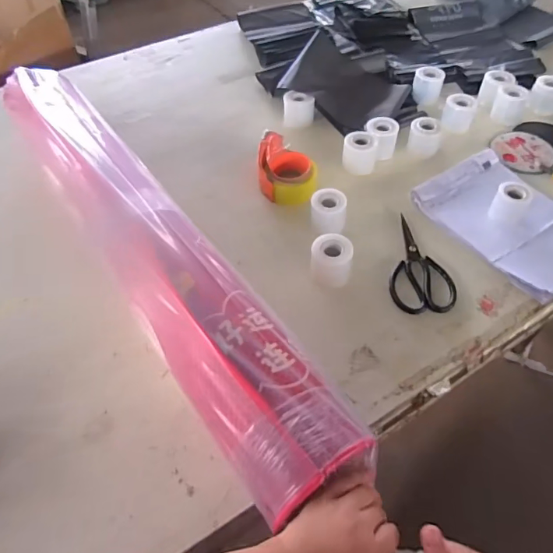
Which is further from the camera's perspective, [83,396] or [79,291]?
[79,291]

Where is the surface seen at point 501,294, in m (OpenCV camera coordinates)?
(0.368, 0.028, 0.736)

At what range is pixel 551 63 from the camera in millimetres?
1205

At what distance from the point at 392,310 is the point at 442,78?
639 mm

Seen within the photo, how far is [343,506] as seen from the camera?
437mm

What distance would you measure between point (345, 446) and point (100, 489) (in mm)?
332

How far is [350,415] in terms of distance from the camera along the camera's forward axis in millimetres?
515

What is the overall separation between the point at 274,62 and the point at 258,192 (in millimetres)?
489

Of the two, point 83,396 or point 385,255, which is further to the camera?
point 385,255

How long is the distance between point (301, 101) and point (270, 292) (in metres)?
0.499

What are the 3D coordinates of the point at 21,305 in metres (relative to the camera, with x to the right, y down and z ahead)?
(-0.442, 0.049, 0.796)

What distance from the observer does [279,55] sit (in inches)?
47.12

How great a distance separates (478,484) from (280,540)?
163.5 cm

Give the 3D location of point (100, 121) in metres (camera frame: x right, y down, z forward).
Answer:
(-0.356, -0.315, 0.907)

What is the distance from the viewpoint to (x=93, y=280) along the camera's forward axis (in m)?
0.771

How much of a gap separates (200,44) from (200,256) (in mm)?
928

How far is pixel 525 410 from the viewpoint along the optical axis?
5.557ft

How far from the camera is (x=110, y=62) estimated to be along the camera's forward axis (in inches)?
48.47

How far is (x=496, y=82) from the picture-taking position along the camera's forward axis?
1.032 meters

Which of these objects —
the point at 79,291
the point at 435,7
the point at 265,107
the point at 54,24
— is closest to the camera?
the point at 79,291

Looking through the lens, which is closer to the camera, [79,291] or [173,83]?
[79,291]

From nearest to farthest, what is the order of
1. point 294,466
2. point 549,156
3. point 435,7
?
point 294,466 → point 549,156 → point 435,7

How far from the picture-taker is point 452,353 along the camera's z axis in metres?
0.680
